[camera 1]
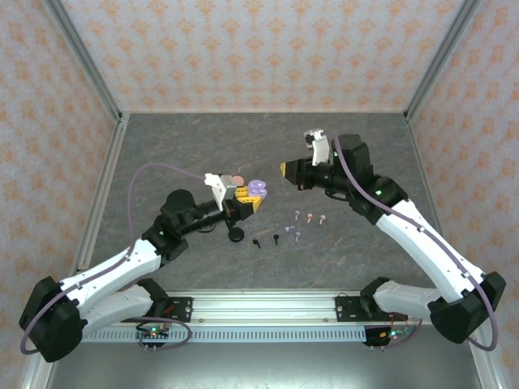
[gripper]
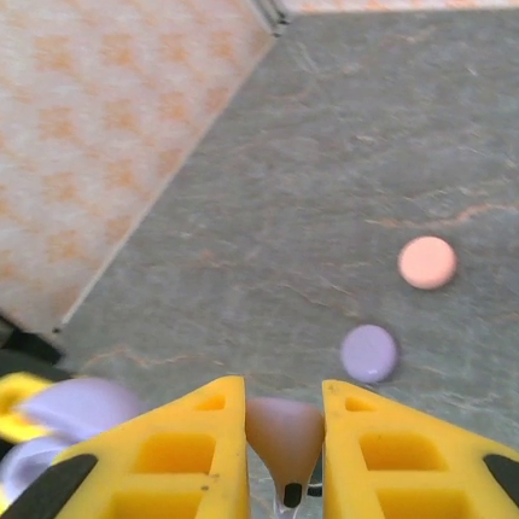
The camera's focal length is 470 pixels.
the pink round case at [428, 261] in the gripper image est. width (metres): 0.049
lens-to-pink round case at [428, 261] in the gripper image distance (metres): 0.417
